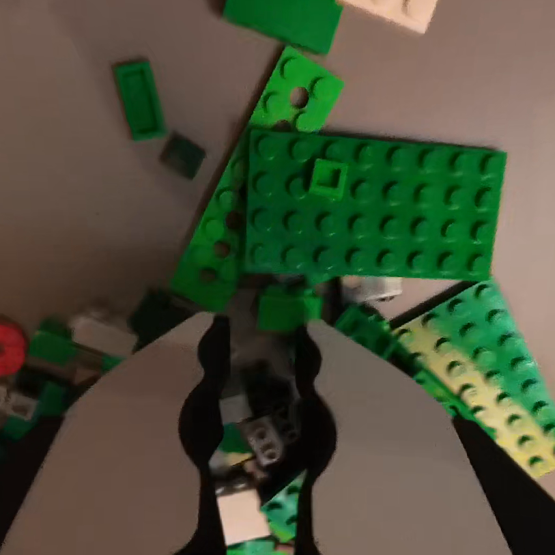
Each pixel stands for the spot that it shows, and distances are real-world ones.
distance from the point at (383, 6) to the point at (187, 304)? Answer: 83 millimeters
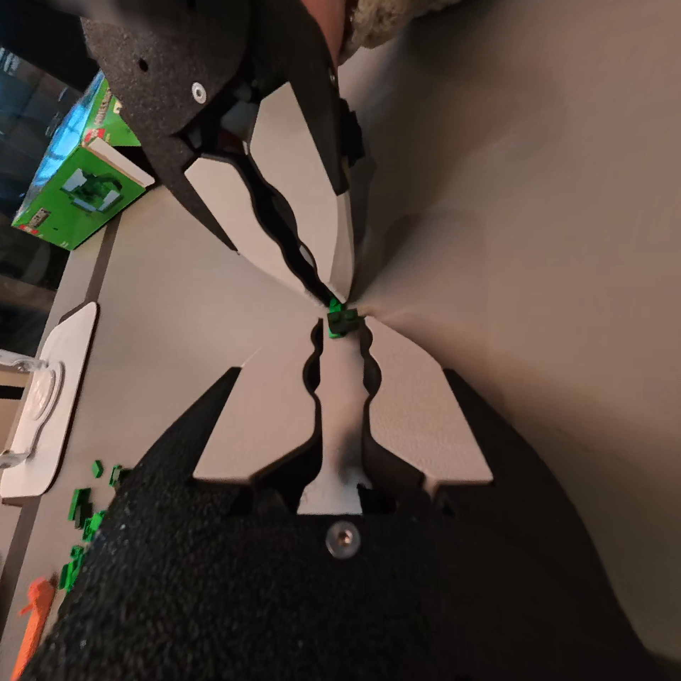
distance from the point at (564, 49) to the point at (579, 271)? Answer: 118 millimeters
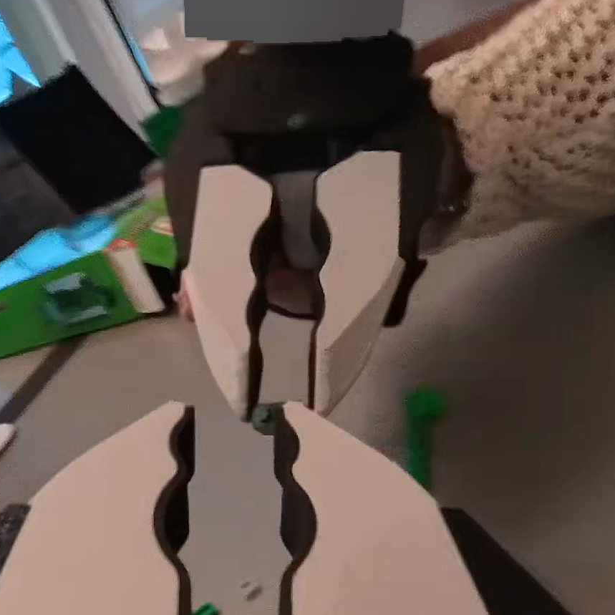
distance from the point at (319, 379) to the point at (595, 303)? Answer: 201 millimeters
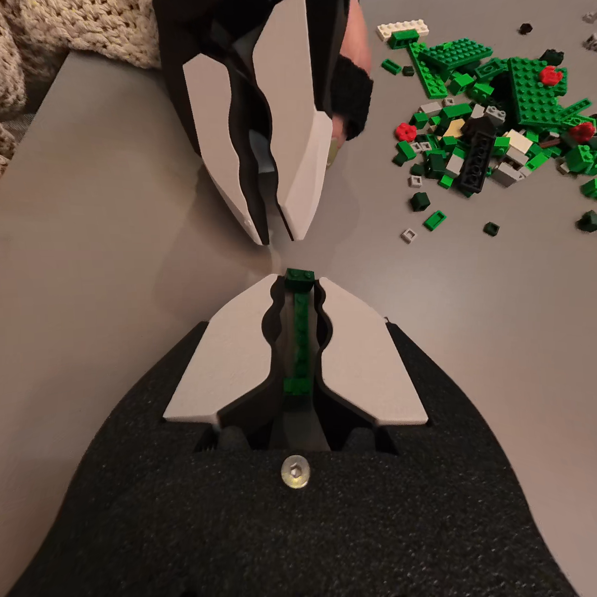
distance from the point at (333, 252) to the point at (522, 185)? Answer: 164 millimeters
